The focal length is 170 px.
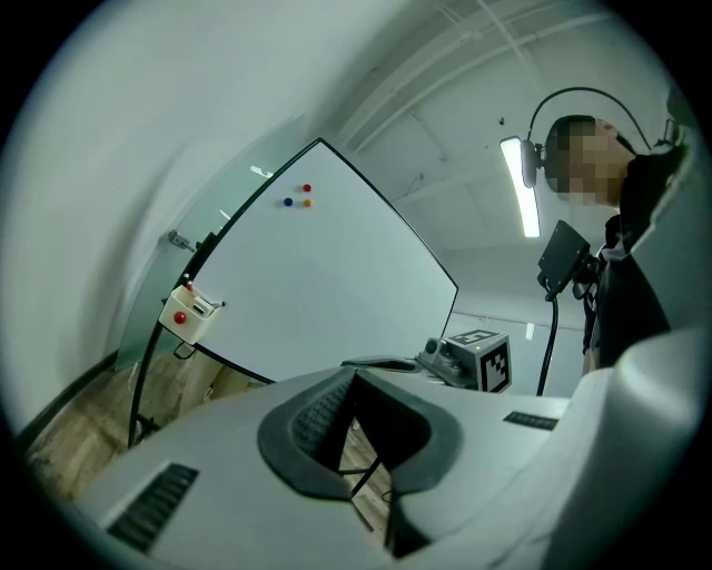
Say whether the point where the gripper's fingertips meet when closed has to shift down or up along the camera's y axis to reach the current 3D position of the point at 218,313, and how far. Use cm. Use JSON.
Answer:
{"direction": "down", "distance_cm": 3.4}

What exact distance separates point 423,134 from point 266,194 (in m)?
2.292

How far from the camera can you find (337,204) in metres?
0.606

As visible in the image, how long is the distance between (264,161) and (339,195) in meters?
1.095

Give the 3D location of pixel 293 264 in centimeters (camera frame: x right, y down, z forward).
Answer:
(-20.5, -6.4, 52.8)

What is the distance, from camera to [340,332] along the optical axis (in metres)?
0.612

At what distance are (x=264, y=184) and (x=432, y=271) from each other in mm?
876

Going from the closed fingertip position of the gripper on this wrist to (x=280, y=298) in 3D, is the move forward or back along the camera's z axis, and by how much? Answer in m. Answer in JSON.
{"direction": "forward", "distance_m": 0.399}

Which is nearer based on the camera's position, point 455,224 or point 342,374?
point 342,374

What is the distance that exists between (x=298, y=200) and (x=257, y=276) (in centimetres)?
29.3

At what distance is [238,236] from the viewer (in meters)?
0.444

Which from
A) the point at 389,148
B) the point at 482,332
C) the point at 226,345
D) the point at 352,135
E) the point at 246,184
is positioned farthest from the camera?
the point at 389,148

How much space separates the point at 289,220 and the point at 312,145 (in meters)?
0.350

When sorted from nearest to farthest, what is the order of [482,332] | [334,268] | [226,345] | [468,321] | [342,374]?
[342,374], [482,332], [226,345], [334,268], [468,321]

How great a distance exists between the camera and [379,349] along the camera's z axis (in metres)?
0.703

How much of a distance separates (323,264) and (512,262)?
3.443 meters

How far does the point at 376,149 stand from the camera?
7.089ft

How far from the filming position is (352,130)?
1.834 meters

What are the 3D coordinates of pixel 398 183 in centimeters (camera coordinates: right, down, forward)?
(73.0, -171.3, 255.5)

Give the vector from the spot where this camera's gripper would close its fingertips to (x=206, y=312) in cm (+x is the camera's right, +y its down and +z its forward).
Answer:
(-37.8, 1.7, 22.2)

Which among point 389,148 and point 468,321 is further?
point 468,321

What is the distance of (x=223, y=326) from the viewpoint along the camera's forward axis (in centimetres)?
42.0

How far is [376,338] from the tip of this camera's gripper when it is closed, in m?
0.618

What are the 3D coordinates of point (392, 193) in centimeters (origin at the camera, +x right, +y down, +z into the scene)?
(66.0, -165.0, 279.6)

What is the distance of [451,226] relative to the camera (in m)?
2.838

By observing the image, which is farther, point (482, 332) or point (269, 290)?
point (269, 290)

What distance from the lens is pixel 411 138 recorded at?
176.6cm
